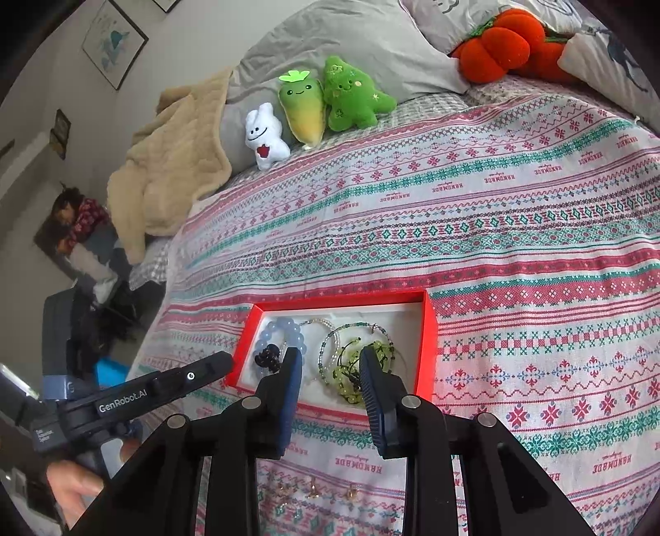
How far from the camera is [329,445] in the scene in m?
0.184

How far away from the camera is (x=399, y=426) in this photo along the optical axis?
0.229 ft

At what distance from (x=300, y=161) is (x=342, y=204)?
0.592ft

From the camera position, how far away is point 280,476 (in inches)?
7.41

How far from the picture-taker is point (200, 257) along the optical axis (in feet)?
1.791

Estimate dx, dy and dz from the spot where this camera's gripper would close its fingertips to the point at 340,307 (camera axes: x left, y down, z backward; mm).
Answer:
(-6, -22, -87)

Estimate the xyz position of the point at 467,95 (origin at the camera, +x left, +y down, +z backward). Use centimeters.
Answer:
(-34.8, -49.8, -43.8)

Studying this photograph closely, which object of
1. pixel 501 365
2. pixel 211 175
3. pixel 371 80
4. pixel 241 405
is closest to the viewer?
pixel 241 405

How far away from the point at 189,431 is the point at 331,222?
310 millimetres

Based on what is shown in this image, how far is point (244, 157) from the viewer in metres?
0.673

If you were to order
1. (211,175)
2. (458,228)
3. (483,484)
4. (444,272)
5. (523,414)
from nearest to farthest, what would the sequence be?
(483,484) < (523,414) < (444,272) < (458,228) < (211,175)

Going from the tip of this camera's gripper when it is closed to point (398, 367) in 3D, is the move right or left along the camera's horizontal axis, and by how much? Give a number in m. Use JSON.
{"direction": "right", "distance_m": 0.046}

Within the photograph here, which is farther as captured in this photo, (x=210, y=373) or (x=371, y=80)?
(x=371, y=80)

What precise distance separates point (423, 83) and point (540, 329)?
2.058 feet

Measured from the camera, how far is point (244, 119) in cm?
59.9

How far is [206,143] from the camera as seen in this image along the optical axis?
66.7 cm

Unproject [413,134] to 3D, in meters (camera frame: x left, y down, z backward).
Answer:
(-0.125, -0.240, -0.324)

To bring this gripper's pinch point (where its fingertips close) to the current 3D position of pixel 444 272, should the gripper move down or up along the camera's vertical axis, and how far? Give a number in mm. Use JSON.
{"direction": "up", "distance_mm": 53}

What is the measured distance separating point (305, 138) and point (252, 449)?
2.090ft

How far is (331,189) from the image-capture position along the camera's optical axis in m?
0.369

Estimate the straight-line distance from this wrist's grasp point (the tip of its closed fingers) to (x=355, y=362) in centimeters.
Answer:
5.1

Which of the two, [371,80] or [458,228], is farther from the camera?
[371,80]

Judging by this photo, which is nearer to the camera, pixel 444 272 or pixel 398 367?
pixel 398 367

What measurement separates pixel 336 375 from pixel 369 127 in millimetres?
523

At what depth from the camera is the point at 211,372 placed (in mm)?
163

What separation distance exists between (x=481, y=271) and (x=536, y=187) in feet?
0.472

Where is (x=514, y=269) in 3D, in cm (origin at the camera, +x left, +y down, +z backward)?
(-16.0, -1.9, -18.0)
